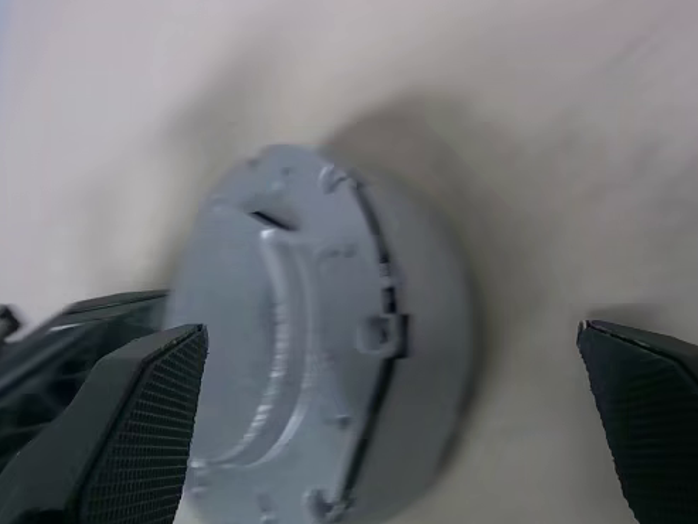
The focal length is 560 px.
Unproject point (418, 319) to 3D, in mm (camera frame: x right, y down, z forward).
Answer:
(13, 11, 104)

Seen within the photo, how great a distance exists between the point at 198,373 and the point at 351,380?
1.05 inches

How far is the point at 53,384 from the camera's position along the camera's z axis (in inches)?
5.38

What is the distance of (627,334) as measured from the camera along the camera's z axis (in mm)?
86

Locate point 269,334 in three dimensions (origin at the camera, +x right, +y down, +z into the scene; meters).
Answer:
(-0.016, 0.014, 0.108)

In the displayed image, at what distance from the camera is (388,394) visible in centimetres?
9.9

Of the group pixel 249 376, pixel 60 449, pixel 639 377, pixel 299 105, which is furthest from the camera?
pixel 299 105

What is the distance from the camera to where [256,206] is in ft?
0.398

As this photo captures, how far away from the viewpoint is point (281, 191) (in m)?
0.118

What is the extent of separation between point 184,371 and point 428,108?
0.295 ft

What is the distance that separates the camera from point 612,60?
107 millimetres

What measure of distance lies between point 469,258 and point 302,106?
0.088m

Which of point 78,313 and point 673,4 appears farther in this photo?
point 78,313

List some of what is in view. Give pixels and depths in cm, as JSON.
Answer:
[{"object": "motor housing", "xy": [426, 350], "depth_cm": 10.6}]

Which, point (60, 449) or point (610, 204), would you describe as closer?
point (60, 449)

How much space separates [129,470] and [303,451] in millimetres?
44

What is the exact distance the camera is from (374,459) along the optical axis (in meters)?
0.102

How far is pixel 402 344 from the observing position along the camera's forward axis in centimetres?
9.9
